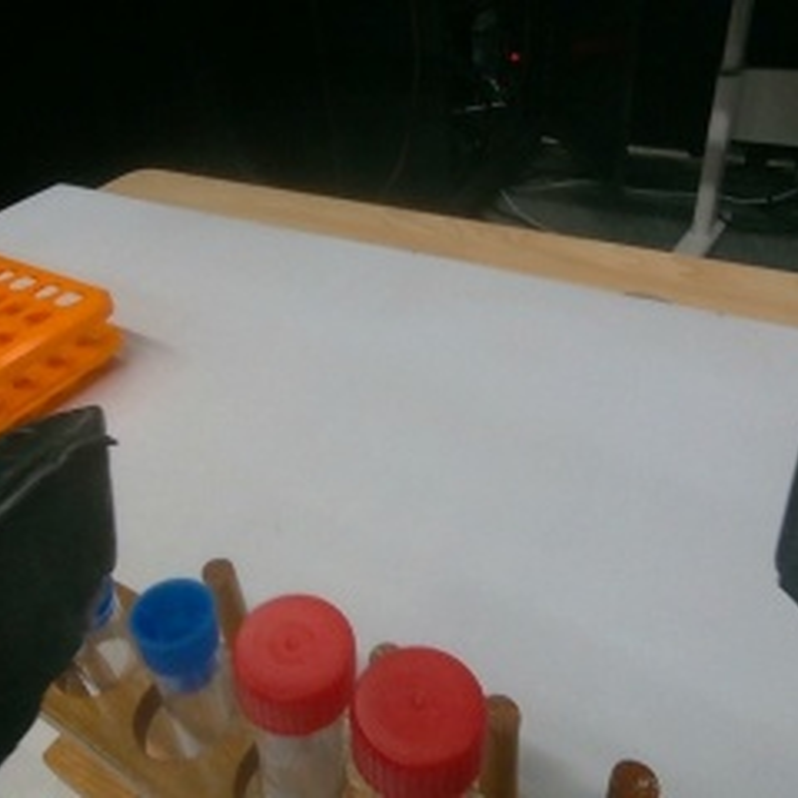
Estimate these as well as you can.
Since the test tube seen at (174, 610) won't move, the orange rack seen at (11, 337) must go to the right in the image to meet it.
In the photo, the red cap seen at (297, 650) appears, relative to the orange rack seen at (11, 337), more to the right.
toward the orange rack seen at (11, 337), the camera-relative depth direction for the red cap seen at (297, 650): farther
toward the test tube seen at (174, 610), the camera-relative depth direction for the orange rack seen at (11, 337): closer
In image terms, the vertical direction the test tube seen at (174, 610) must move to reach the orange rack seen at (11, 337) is up.
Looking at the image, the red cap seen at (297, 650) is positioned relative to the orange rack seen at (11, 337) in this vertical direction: down.
